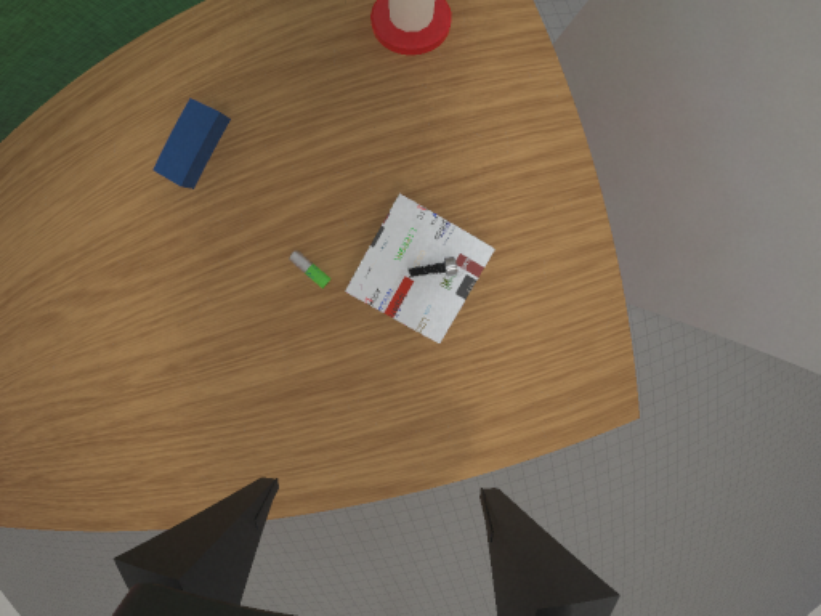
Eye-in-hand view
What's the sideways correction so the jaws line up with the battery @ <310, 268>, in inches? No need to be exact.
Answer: 4 in to the left
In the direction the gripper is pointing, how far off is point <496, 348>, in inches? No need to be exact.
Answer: approximately 13 in
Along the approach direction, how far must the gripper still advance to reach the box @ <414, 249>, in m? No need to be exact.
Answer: approximately 0.30 m
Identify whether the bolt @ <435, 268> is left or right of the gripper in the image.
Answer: right
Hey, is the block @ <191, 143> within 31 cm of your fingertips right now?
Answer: no
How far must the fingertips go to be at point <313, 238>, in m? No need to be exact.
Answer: approximately 0.35 m
